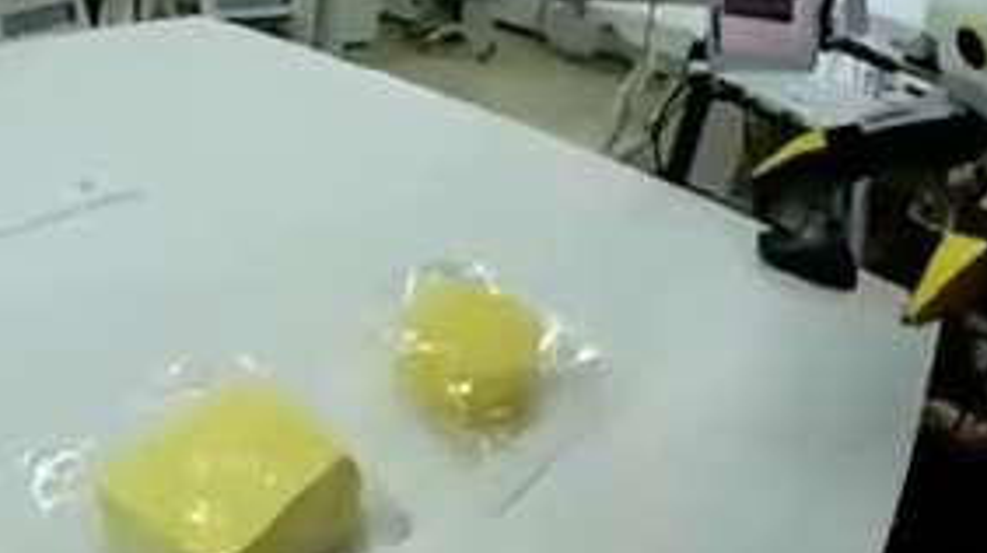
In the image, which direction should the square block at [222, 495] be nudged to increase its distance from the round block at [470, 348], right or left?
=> Left
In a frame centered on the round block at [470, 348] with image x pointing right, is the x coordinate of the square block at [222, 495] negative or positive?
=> Negative
